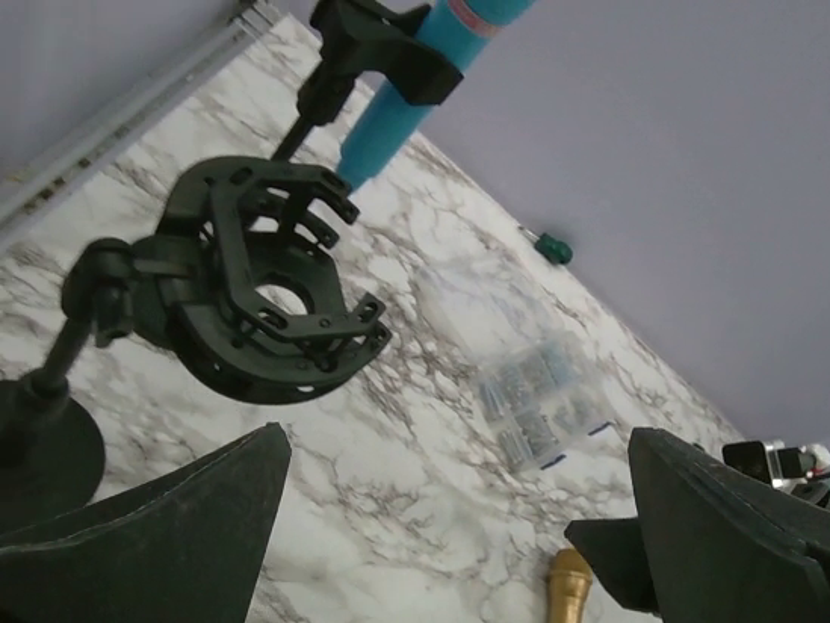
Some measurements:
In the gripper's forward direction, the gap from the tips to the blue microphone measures 26 centimeters.
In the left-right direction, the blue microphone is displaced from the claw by 1 centimeter left.
